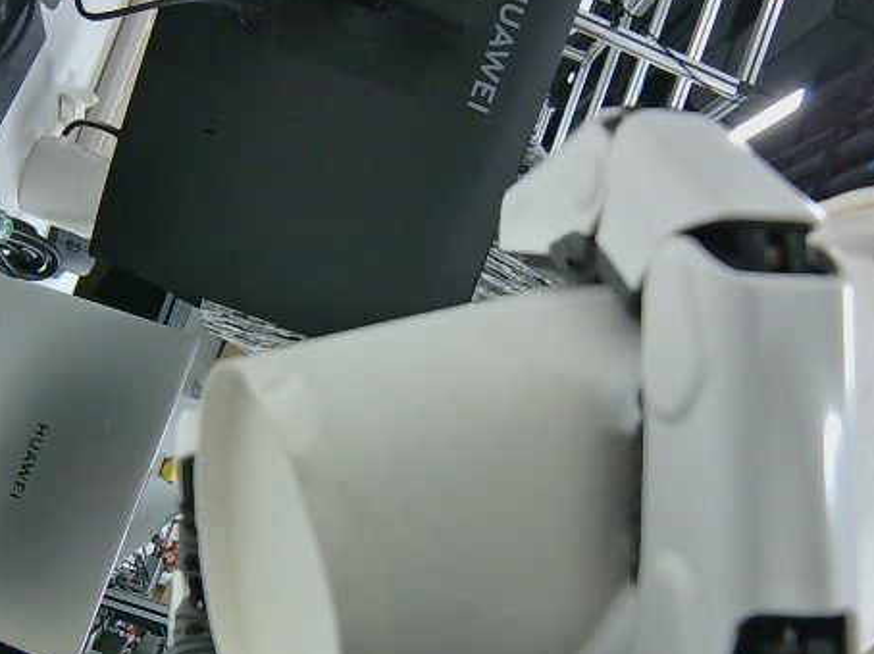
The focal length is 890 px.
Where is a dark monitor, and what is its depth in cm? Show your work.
Position in the image: (320, 154)
Edges: (146, 52), (517, 169)
Size in pixels = √((517 − 146)² + (169 − 52)²) = 389 px
Physical size ≈ 31.1 cm
Distance from the camera = focal length × physical size / size in pixels = 890 × 31.1 / 389 = 71.2 cm
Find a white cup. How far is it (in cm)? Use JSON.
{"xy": [418, 485], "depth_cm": 9.7}
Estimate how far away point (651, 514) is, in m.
0.093
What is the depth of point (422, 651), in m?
0.096
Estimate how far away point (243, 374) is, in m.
0.105
